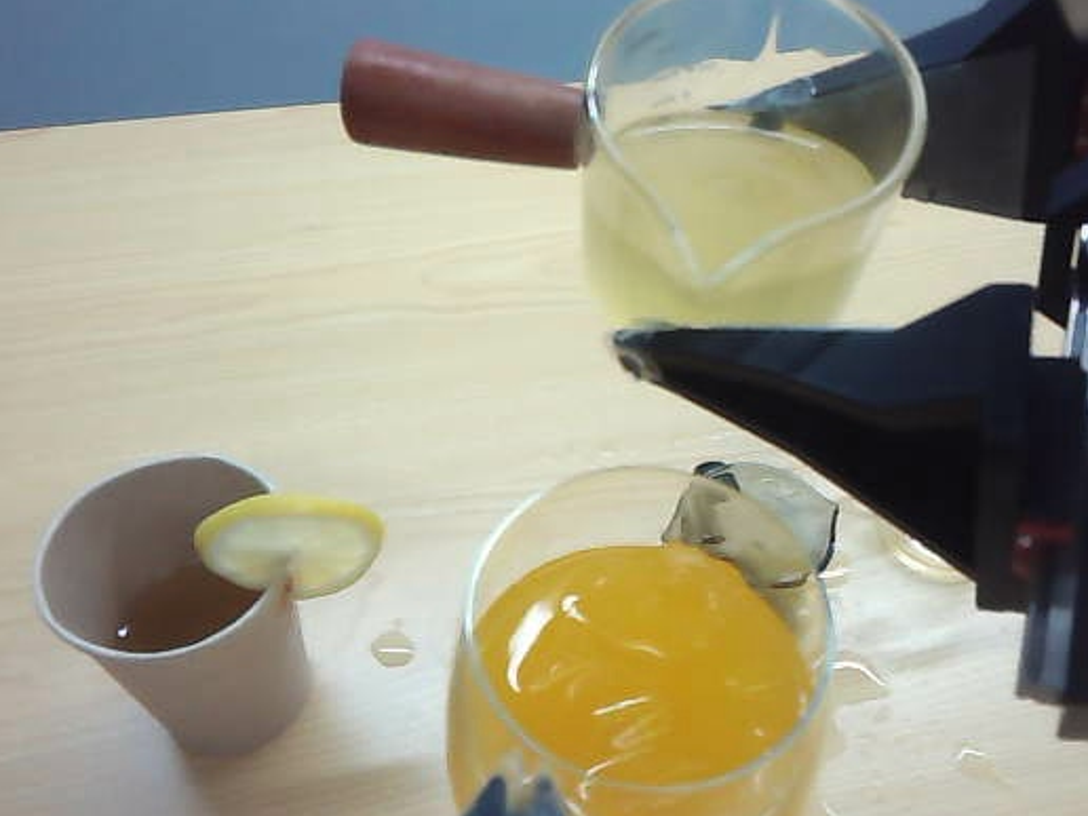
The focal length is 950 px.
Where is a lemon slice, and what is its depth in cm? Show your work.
Position in the image: (292, 538)
Edge pixels: (195, 546), (380, 546)
Size in pixels = 380 − 195 = 185 px
True size ≈ 5.3 cm
Depth = focal length × true size / size in pixels = 950 × 5.3 / 185 = 27.2 cm
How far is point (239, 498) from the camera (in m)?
0.322
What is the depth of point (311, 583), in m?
0.305
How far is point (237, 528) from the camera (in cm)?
27.9
